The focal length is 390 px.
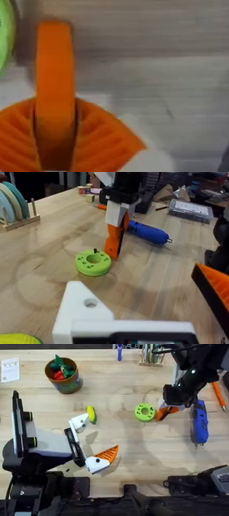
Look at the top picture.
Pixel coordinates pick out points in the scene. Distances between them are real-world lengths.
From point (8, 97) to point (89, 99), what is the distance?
0.184ft

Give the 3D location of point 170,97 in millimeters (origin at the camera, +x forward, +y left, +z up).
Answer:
(275, -37, -8)

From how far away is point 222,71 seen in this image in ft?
0.877

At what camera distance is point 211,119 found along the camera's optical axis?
0.288 meters

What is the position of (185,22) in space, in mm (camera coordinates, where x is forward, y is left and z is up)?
(246, -41, 38)

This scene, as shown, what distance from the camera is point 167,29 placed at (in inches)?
9.71

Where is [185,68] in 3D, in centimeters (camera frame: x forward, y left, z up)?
(26.3, -4.5, 1.1)

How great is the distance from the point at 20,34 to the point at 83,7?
0.042 metres

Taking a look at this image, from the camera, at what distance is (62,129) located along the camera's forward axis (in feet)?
0.597

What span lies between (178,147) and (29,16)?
14.8 centimetres

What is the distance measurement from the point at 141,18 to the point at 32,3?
6.6cm

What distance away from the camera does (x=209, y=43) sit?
255mm

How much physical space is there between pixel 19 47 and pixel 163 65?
94 millimetres

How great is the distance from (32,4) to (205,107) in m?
0.138

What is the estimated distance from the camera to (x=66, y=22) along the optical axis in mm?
237

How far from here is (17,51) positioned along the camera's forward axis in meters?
0.244

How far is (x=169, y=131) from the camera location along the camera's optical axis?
0.291 metres

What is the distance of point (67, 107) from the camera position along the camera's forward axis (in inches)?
7.24
